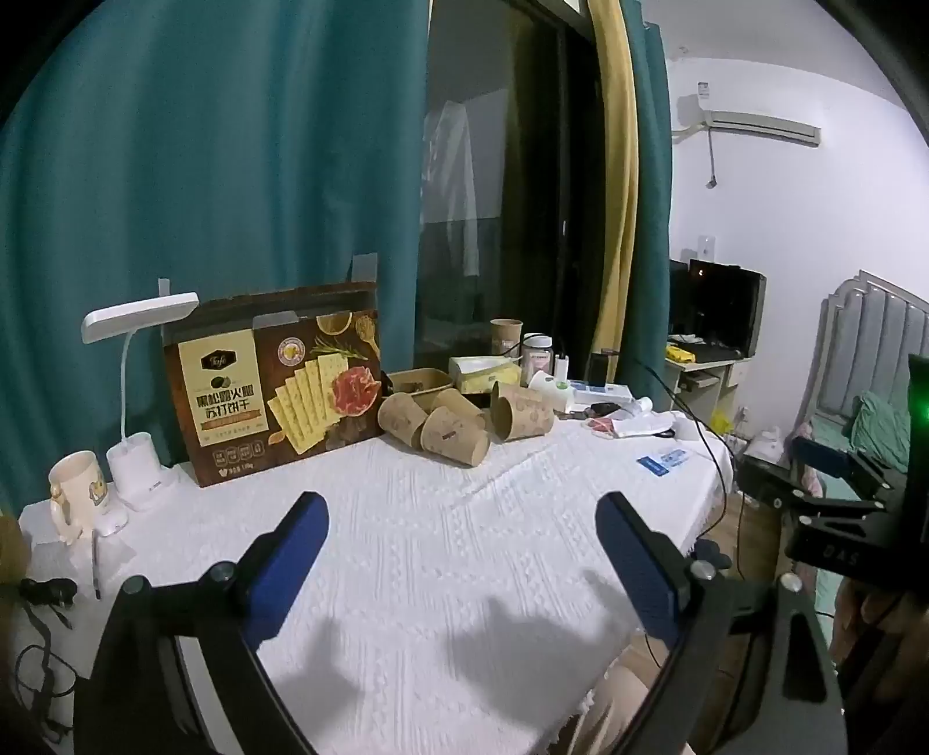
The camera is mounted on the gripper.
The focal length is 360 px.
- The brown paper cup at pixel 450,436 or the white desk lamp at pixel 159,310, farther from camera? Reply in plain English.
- Checking the brown paper cup at pixel 450,436 against the white desk lamp at pixel 159,310, the farther from the camera turns out to be the brown paper cup.
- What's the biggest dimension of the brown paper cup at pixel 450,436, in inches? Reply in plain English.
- In the real world, the longest dimension of the brown paper cup at pixel 450,436 is about 3.9 in.
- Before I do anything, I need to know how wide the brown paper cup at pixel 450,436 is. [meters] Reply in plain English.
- The true width of the brown paper cup at pixel 450,436 is 0.061 m.
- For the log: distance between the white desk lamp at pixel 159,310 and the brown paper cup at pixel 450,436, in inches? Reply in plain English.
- The estimated distance from the brown paper cup at pixel 450,436 to the white desk lamp at pixel 159,310 is 16.2 in.
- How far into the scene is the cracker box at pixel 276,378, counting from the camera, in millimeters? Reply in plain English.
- The camera sees the cracker box at pixel 276,378 at a depth of 451 mm.
